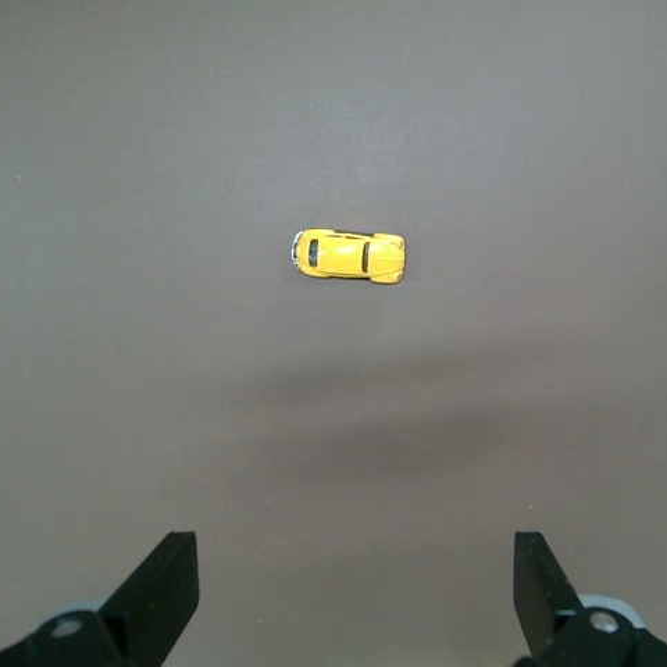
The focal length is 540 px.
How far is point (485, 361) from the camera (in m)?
0.561
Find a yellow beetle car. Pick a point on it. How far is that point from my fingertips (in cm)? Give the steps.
Where the fingertips would meet: pixel (358, 543), depth ≈ 16.4 cm
Yellow beetle car: pixel (324, 253), depth ≈ 50.6 cm
Forward = object depth - fingertip depth = 50.6 - 16.4 = 34.2 cm
Right of the fingertips ≈ -5.3 cm
Down from the fingertips ≈ -14.3 cm
Distance = √(forward² + right² + down²) = √(34.2² + (-5.3)² + (-14.3)²) = 37.4 cm
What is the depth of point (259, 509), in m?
0.591
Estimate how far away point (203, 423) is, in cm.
57.0
